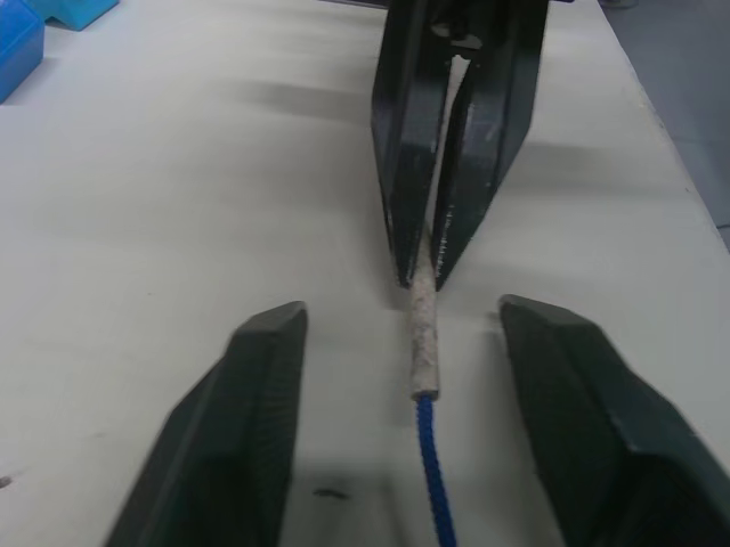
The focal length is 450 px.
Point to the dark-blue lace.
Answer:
(430, 455)

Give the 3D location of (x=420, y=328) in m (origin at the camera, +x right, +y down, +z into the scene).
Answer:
(0.011, 0.012, 0.093)

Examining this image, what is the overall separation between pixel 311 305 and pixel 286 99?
0.10m

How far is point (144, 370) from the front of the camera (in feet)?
0.33

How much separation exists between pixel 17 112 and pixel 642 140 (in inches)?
9.22

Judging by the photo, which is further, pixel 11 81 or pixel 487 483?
pixel 11 81

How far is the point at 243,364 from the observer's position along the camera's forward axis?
0.07m

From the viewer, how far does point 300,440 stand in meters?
0.09

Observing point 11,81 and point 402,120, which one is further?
point 11,81

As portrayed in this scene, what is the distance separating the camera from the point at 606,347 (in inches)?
2.71

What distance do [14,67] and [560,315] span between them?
20.7cm

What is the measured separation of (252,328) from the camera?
7.3cm

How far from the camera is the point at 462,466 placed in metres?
0.09

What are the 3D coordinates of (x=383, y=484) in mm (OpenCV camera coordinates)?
(4, 42, 88)

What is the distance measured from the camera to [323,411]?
96mm

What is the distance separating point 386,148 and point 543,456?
0.221 ft

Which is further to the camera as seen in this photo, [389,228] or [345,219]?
[345,219]

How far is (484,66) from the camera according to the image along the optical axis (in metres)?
0.10
